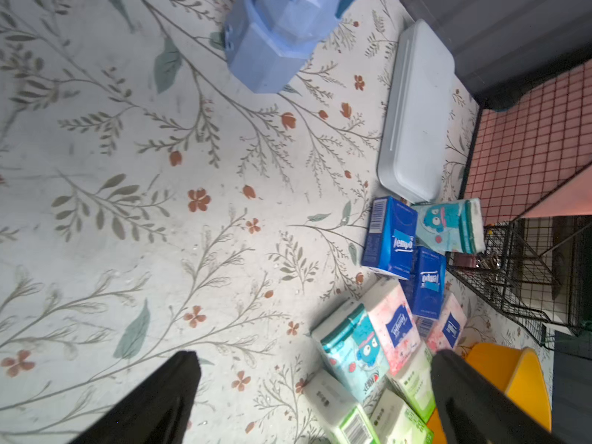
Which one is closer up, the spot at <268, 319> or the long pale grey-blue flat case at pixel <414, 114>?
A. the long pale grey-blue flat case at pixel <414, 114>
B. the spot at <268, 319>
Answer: B. the spot at <268, 319>
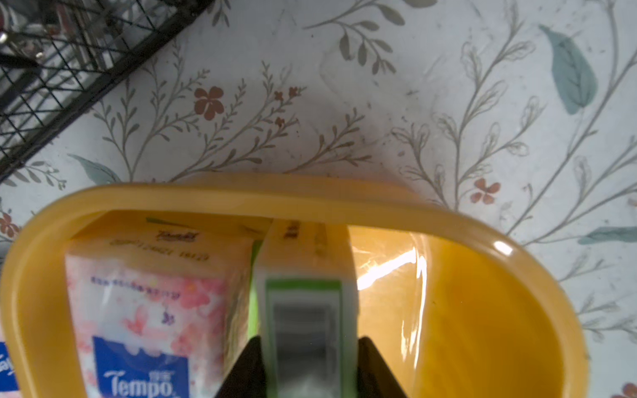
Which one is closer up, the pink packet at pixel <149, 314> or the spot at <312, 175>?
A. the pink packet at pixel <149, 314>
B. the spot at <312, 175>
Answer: A. the pink packet at pixel <149, 314>
